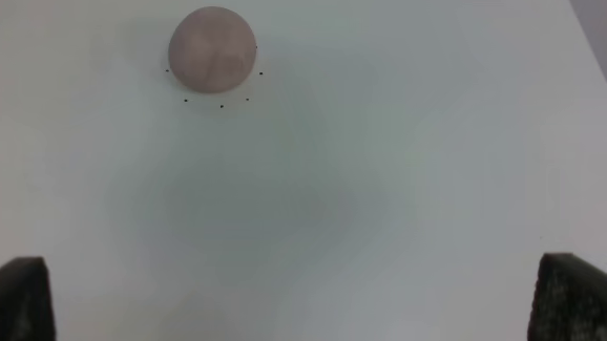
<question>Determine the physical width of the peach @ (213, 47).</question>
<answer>6.6 centimetres.</answer>
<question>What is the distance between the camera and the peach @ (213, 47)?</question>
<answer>45.2 centimetres.</answer>
